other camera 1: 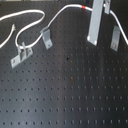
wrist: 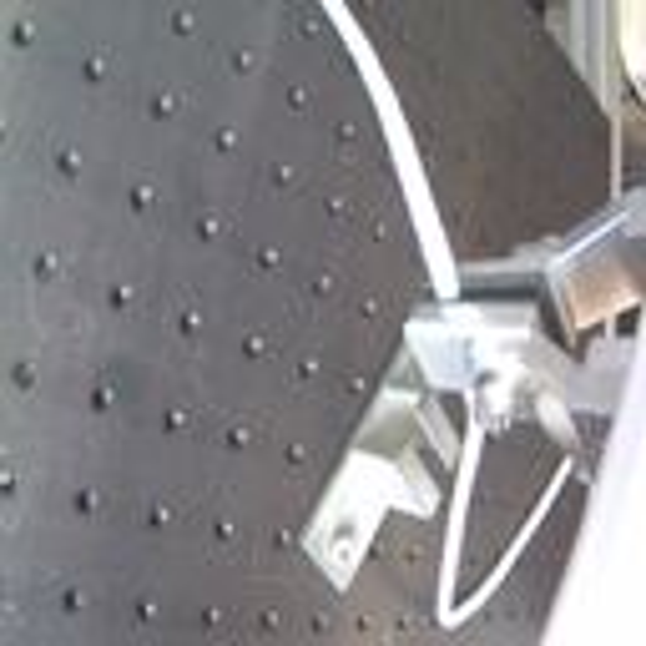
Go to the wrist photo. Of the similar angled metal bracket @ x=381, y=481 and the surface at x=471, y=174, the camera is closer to the similar angled metal bracket @ x=381, y=481.
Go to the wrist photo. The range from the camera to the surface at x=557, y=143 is 323 mm.
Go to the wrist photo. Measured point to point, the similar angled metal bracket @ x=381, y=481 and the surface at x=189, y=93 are 133 mm apart.
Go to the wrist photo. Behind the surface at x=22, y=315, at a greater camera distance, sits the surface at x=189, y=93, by 33 mm.
